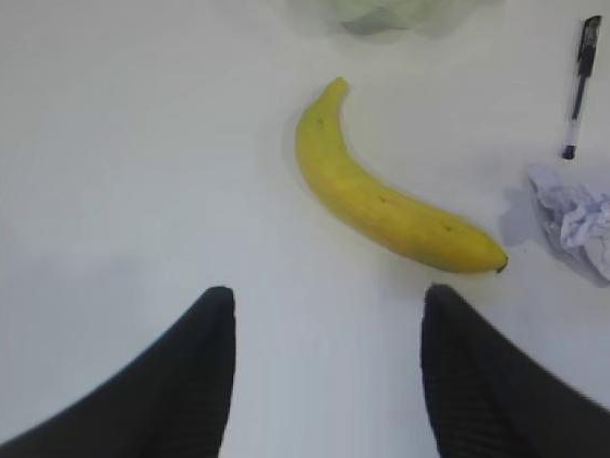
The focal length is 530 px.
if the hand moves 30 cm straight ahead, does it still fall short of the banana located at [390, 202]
nope
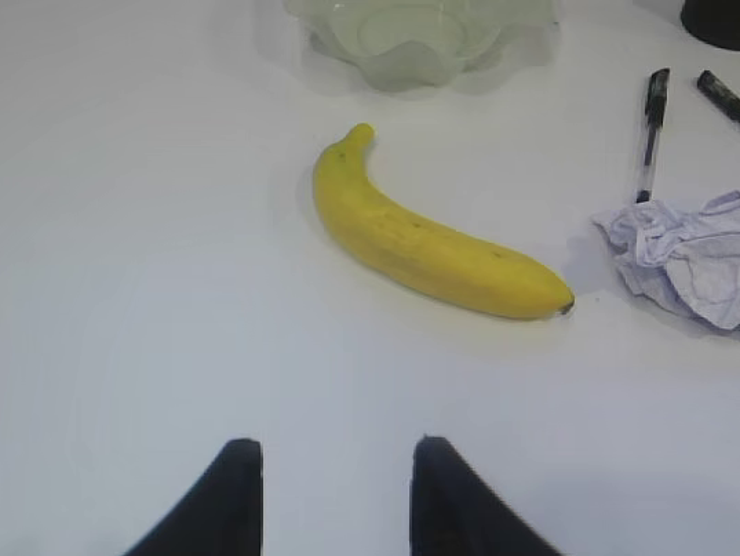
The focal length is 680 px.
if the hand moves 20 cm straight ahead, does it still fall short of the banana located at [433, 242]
yep
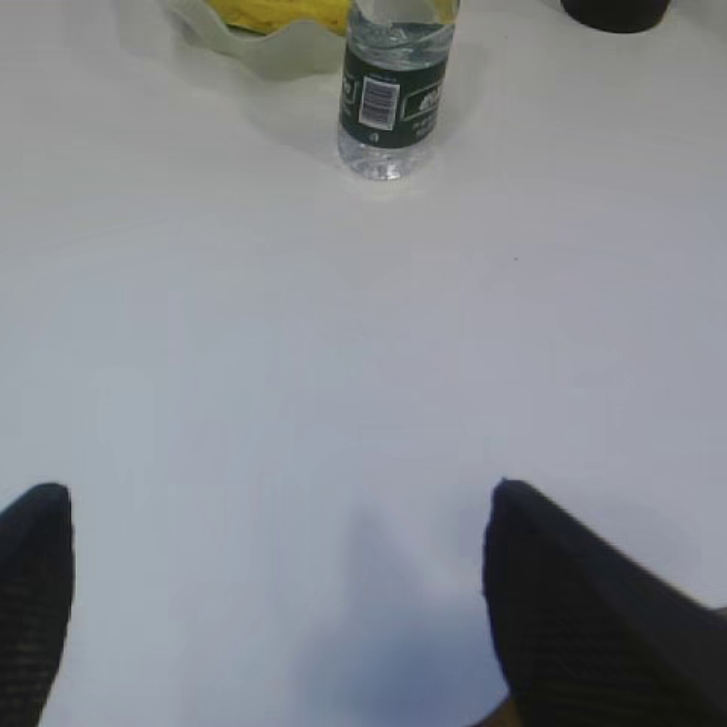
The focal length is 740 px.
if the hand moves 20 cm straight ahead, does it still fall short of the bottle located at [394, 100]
yep
